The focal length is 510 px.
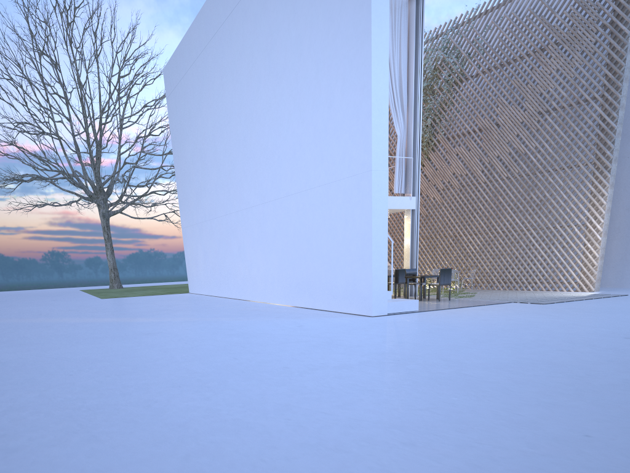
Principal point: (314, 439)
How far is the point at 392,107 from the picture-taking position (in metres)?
6.90

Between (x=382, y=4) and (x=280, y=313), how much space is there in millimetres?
3059

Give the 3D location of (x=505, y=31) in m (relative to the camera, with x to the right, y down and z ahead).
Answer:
(2.82, -6.05, 7.50)

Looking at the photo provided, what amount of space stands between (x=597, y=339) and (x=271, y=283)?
507 cm

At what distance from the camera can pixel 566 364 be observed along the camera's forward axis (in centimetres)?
275

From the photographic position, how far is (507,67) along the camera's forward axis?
7.52 meters

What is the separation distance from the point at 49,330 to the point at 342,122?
3.76m

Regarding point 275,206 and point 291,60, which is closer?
point 291,60

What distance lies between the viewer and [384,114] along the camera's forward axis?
4.79 m

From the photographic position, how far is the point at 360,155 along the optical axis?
5008 millimetres

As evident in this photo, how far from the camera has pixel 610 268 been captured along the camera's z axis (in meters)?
7.94

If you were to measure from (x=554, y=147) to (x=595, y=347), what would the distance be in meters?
5.73

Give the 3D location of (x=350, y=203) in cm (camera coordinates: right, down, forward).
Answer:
(38, -248, 530)

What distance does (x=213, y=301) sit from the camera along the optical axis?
8743 millimetres

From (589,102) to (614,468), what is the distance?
7.60 metres

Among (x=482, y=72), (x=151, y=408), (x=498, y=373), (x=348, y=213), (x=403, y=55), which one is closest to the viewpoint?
(x=151, y=408)

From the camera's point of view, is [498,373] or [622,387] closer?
[622,387]

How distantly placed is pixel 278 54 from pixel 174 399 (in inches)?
226

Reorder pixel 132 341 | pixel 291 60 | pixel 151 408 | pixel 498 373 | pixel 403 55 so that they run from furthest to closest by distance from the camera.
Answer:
pixel 403 55 > pixel 291 60 > pixel 132 341 > pixel 498 373 > pixel 151 408

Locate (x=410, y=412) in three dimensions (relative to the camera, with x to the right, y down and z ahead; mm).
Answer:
(382, -111, 2022)

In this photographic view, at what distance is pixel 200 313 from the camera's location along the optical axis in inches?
259

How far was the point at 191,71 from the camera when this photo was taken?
28.9ft

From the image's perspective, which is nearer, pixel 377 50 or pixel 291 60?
pixel 377 50
